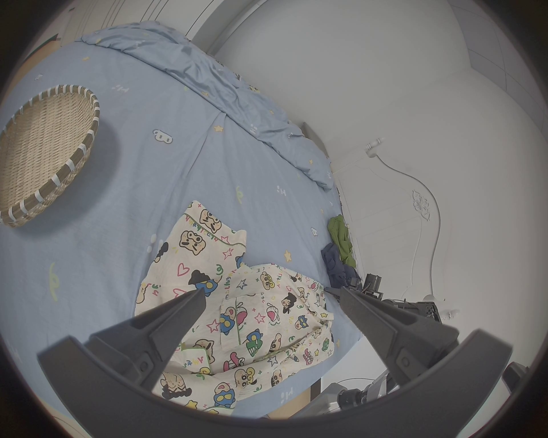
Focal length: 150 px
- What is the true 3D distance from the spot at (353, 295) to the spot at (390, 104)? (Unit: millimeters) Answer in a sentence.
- The vector from the spot at (353, 295) to the spot at (390, 104) has a length of 2057 mm.
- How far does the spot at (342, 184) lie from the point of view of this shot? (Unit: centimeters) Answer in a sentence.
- The spot at (342, 184) appears at a camera distance of 124.3 cm.
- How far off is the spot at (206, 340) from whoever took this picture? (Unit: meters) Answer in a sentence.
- In camera coordinates, the spot at (206, 340) has a depth of 0.192 m.
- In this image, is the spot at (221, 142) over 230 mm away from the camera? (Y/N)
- Y
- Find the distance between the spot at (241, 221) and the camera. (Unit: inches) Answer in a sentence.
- The spot at (241, 221) sits 14.2 in from the camera.
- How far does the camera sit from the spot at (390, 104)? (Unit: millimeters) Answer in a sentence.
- The spot at (390, 104) lies at roughly 1085 mm from the camera.
